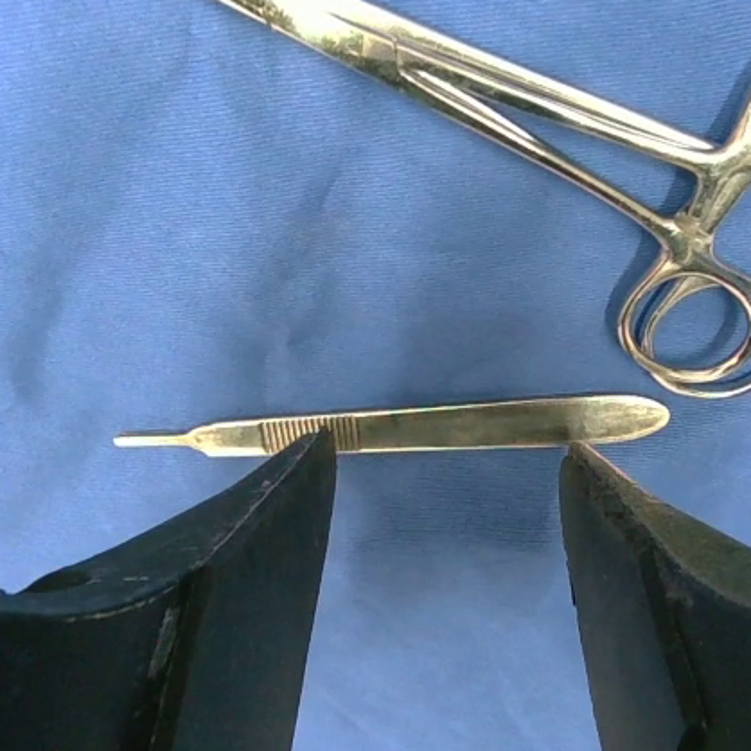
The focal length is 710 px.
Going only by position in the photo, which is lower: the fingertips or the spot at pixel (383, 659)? the spot at pixel (383, 659)
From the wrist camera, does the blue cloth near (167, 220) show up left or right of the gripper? left
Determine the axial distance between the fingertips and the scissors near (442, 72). 27 millimetres
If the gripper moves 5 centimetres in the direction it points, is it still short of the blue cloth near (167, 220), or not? nope
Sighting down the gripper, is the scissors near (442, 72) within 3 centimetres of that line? nope
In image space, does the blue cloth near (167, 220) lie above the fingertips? yep
